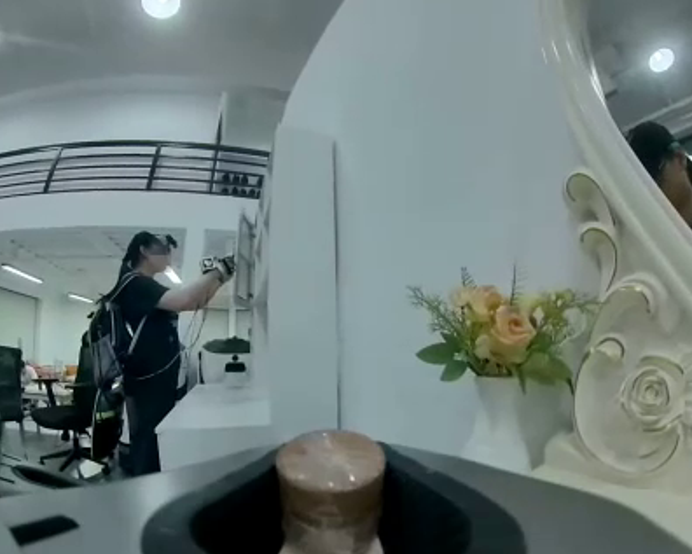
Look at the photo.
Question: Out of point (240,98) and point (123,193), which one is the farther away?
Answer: point (240,98)

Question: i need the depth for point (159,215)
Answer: ~263.1 centimeters

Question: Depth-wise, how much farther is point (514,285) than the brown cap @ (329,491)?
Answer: ~25.3 centimeters

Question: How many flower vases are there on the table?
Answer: There is one vase.

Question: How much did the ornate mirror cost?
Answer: I can't tell its price from the photo.

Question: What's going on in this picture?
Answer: In a bright white room, a person in dark clothes with a backpack and head-mounted gear reaches up toward something on the left, while a vase of peach flowers stands beside an ornate cream mirror on the right and a brown-topped object sits in the foreground.

